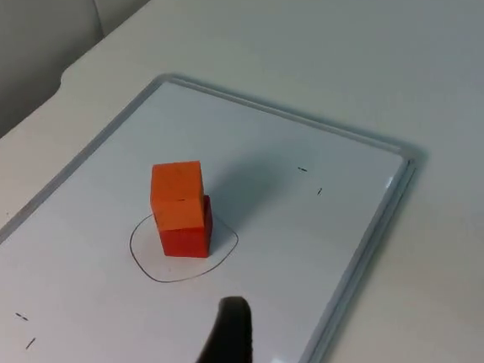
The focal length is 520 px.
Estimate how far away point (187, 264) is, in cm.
56.4
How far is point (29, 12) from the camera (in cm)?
79.0
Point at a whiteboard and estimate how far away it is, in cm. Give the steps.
Pixel: (74, 294)
Edges: (5, 227), (384, 227)
Apparent size = 384 - 5 = 379 px
Actual size ≈ 44.3 cm
Depth = focal length * actual size / apparent size = 520 * 44.3 / 379 = 60.8 cm
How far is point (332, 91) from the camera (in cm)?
74.5
